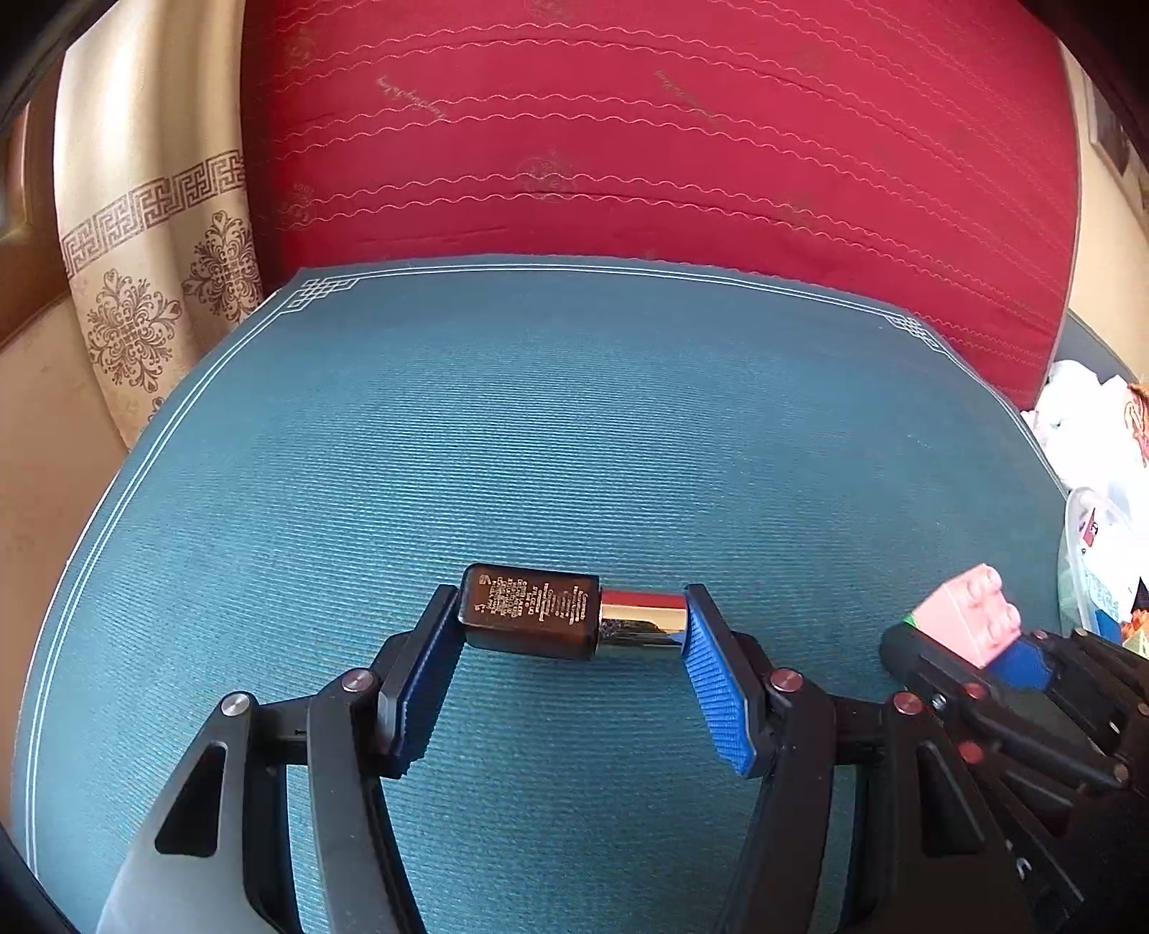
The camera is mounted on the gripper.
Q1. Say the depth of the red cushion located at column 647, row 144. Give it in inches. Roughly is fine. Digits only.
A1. 15

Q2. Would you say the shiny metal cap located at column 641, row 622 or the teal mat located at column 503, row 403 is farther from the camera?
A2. teal mat

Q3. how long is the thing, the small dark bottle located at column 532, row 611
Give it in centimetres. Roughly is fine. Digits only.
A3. 6

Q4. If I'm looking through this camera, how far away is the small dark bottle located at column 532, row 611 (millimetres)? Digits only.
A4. 104

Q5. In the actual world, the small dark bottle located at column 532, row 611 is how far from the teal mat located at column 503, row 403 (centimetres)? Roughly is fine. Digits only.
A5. 15

